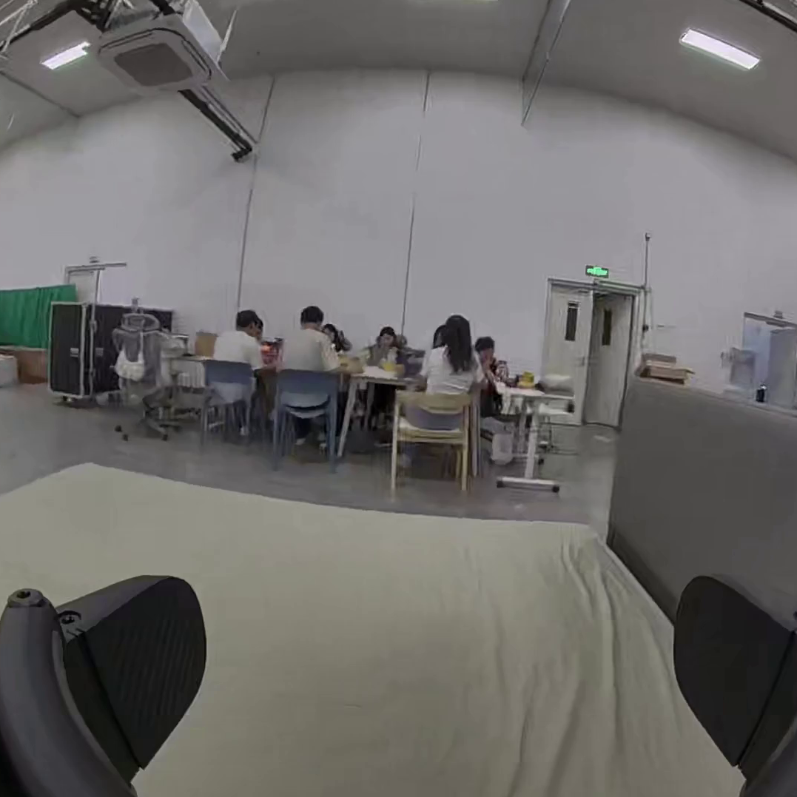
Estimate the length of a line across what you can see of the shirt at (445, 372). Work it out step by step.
Real size ≈ 38.9 cm
Endpoints: (422, 366), (476, 380)
Apparent size = √((476 − 422)² + (380 − 366)²) = 56 px
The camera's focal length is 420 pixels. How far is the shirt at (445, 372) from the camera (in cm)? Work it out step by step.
Depth = focal length × real size / apparent size = 420 × 38.9 / 56 = 291.8 cm
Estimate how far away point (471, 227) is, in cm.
588.3
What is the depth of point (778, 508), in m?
0.521
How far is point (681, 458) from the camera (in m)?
0.862
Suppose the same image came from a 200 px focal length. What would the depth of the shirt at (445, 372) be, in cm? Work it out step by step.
Depth = focal length × real size / apparent size = 200 × 38.9 / 56 = 138.9 cm
